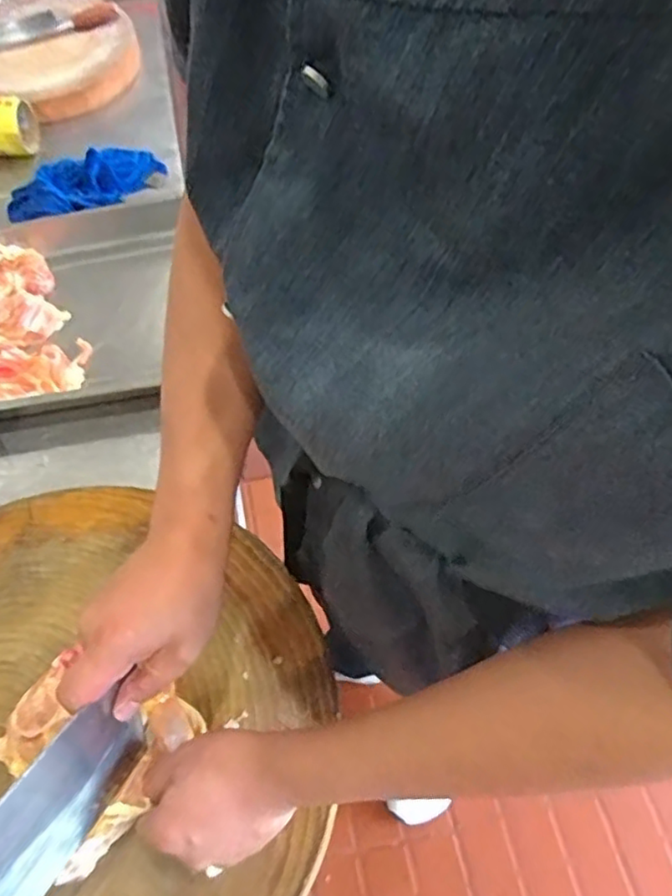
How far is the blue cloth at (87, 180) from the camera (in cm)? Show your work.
Opposite edges: (11, 194), (166, 166)
Physical size ≈ 25.3 cm
Apparent size = √((166 - 11)² + (194 - 166)²) = 158 px
Focal length ≈ 640 px
Depth = focal length · physical size / apparent size = 640 · 25.3 / 158 = 102.5 cm
